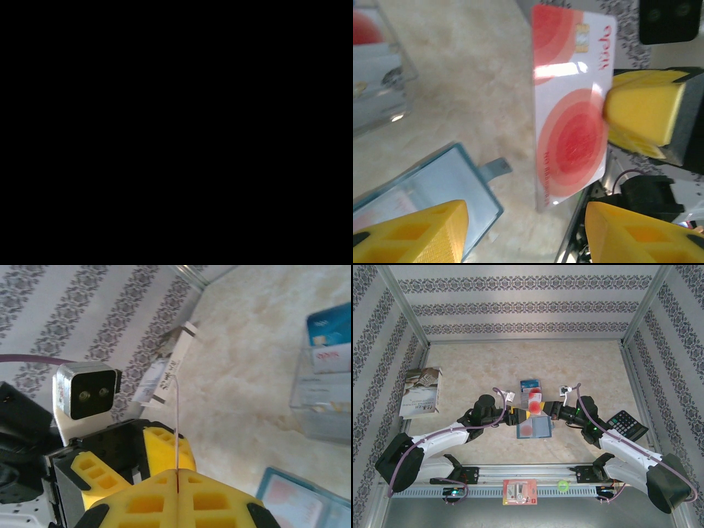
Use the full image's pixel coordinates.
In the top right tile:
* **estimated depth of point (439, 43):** 312mm
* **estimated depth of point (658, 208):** 331mm
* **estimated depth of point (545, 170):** 95mm
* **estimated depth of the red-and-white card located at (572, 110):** 97mm
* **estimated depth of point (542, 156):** 92mm
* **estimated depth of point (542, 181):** 95mm
